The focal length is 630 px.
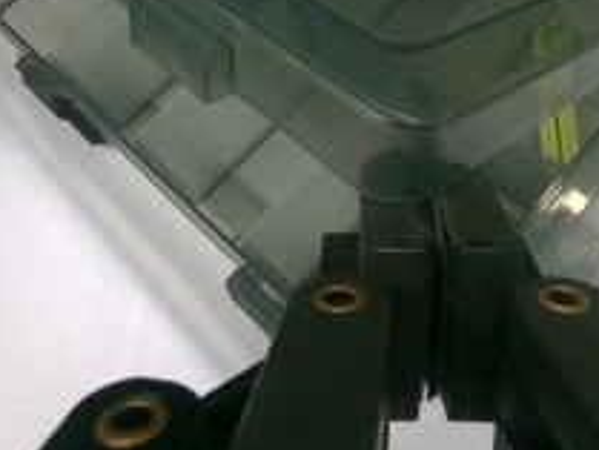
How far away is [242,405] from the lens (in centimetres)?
7.0

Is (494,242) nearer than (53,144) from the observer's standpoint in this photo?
Yes

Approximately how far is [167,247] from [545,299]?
15.6 cm

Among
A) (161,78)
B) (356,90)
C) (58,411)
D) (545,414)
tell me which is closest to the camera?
(545,414)

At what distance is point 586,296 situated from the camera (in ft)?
0.232

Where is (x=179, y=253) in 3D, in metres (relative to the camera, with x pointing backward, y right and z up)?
(-0.208, -0.038, -0.009)

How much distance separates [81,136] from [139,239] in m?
0.054

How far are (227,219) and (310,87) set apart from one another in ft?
0.391

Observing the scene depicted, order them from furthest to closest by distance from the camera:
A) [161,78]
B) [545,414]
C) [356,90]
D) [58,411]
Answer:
[161,78] > [58,411] > [356,90] > [545,414]

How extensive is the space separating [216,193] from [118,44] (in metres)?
0.059

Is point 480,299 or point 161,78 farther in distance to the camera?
point 161,78

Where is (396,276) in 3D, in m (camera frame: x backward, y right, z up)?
(-0.080, 0.013, -0.007)

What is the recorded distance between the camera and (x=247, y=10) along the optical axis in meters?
0.098

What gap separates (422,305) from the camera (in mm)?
81

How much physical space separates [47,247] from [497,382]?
184 mm

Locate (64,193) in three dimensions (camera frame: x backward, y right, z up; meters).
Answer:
(-0.232, -0.083, 0.012)

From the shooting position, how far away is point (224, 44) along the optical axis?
9.8 centimetres

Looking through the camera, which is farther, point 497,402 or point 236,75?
point 236,75

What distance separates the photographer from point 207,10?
0.101 meters

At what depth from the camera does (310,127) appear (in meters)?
0.093

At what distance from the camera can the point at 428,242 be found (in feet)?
0.269

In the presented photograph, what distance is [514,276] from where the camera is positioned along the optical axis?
7.6 centimetres
